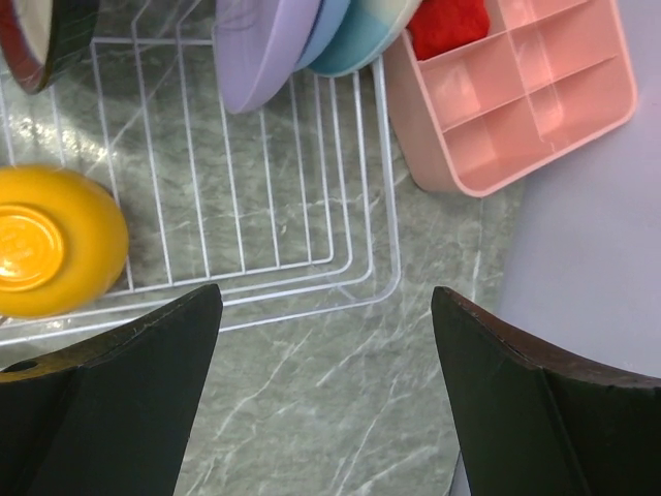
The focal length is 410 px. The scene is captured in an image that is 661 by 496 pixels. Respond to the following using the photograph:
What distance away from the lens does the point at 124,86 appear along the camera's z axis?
0.325 meters

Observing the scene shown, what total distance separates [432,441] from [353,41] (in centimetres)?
40.8

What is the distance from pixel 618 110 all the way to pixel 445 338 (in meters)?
0.410

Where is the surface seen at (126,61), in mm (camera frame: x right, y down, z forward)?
(-171, -149, 324)

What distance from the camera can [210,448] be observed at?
0.368 m

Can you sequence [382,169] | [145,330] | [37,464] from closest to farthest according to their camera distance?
[37,464]
[145,330]
[382,169]

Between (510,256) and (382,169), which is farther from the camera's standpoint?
(510,256)

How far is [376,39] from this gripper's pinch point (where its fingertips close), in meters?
0.179

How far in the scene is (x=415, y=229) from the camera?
42.4 centimetres

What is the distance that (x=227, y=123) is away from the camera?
1.161 feet

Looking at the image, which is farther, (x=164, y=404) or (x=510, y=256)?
(x=510, y=256)

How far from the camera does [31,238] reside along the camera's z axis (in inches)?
9.54

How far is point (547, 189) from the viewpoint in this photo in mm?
475

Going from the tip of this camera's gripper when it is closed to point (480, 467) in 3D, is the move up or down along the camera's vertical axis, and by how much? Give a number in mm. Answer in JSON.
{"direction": "down", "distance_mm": 35}

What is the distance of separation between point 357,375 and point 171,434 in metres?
0.322

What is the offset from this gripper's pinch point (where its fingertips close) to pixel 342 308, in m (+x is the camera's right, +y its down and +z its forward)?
(0.009, 0.043, 0.251)

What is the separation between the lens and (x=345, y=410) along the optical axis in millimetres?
411

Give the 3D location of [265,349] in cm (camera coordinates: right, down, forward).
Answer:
(-6.8, 9.7, 37.9)

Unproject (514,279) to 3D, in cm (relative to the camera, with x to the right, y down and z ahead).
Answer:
(20.5, 3.9, 47.2)

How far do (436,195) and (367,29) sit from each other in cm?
21.2

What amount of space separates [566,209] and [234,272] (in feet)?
1.183

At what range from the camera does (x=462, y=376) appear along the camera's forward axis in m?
0.112

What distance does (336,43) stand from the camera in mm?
279

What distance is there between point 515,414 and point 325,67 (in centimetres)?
27.0

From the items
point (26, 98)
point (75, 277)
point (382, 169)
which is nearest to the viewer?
point (75, 277)

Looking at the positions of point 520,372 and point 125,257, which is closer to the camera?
point 520,372

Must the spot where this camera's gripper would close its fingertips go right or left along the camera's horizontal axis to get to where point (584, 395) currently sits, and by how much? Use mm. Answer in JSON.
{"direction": "right", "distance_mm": 40}
